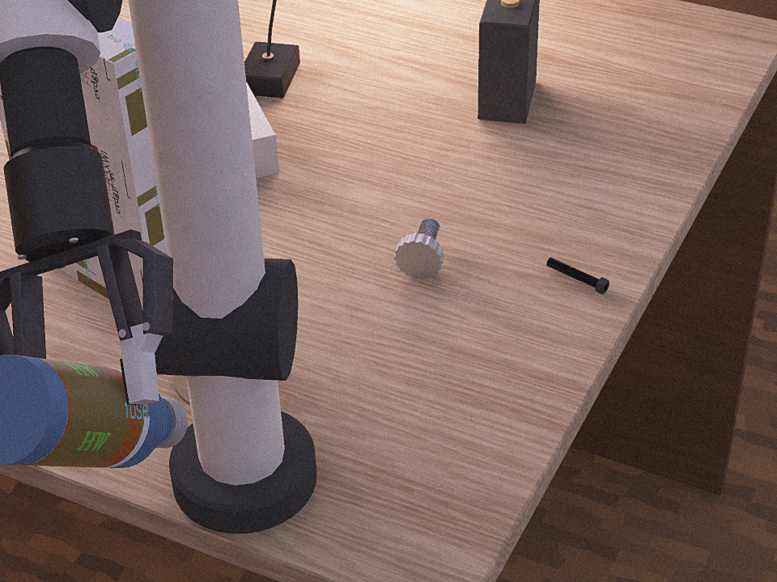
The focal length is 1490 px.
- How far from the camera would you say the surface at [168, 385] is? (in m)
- 1.37 m
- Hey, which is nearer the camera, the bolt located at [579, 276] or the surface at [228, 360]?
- the surface at [228, 360]
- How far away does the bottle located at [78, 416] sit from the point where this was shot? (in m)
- 0.75 m
